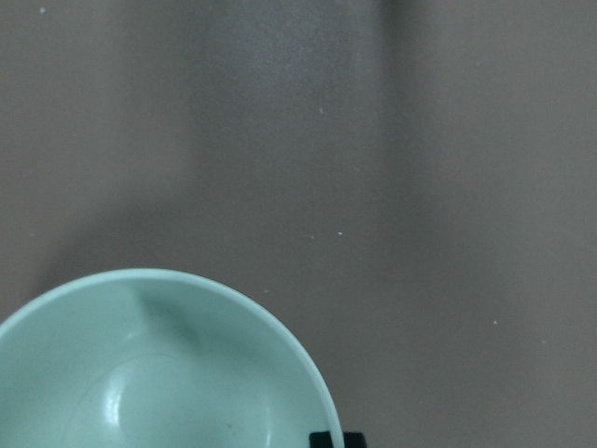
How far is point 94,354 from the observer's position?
17.6 cm

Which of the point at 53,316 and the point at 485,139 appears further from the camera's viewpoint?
the point at 485,139

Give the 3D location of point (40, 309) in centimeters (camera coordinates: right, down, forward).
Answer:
(-9.4, 3.1, 15.6)

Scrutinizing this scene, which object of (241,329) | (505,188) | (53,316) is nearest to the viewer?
(53,316)

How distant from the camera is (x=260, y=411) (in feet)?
0.610

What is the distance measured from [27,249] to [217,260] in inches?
3.36

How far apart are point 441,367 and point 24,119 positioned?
223 mm

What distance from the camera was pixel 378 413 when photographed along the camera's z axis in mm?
197

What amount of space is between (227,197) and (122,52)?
0.274ft

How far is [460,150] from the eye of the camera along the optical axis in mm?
205

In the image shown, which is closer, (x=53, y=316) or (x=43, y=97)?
(x=53, y=316)

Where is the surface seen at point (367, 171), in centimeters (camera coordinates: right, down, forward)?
(3.2, -2.4, 20.2)

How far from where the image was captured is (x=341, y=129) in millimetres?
203

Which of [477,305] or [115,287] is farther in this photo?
[477,305]

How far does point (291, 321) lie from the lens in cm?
19.8

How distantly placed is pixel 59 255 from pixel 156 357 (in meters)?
0.064

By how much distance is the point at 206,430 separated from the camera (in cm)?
18.6

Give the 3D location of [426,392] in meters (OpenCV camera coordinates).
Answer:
(0.058, 0.078, 0.198)

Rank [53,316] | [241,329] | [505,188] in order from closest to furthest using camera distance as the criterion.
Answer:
[53,316] → [241,329] → [505,188]

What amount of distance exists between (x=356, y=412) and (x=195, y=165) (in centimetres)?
13.5

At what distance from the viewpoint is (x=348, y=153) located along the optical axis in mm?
203

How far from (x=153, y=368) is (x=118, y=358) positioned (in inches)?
0.60

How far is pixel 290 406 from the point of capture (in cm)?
18.4
